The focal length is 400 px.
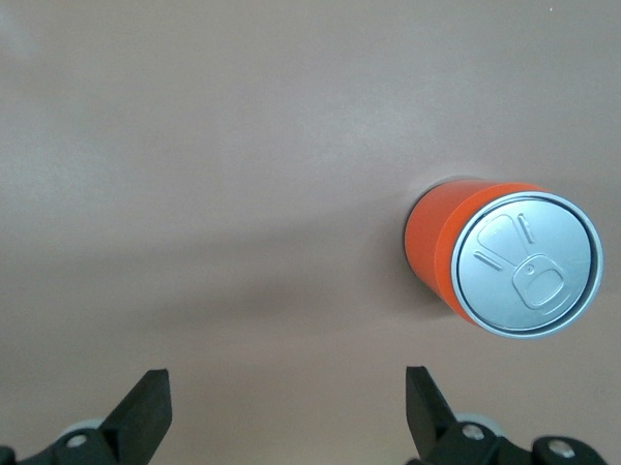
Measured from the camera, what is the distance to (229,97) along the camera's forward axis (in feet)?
1.988

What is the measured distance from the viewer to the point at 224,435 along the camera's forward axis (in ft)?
2.291

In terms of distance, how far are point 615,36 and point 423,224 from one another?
16.16 inches

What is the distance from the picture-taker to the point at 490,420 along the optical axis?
2.237ft

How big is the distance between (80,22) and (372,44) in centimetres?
43.7

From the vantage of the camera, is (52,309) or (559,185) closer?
(559,185)

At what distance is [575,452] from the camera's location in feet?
0.316

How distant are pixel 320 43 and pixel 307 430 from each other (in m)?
0.633

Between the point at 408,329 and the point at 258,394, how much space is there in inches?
10.91

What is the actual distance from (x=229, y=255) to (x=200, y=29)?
1.137 ft

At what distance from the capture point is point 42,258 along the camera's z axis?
65.3cm

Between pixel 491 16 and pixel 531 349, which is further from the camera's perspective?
pixel 531 349

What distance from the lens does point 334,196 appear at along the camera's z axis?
62.7 cm

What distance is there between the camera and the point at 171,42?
59.5 cm

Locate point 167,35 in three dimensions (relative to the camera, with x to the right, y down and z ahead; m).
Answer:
(-0.214, -0.295, 0.593)

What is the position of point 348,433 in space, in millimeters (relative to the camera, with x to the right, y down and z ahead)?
(65, 348, 692)

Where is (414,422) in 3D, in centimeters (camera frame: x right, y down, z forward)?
(3.7, 6.7, 14.1)

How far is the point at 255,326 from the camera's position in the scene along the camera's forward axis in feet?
2.180

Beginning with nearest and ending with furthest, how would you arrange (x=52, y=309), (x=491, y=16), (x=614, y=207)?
(x=491, y=16)
(x=614, y=207)
(x=52, y=309)

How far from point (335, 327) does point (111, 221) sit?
15.76 inches

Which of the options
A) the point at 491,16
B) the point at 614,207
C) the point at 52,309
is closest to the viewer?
the point at 491,16

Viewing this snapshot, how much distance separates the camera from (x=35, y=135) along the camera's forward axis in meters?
0.621

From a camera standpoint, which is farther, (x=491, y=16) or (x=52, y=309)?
(x=52, y=309)
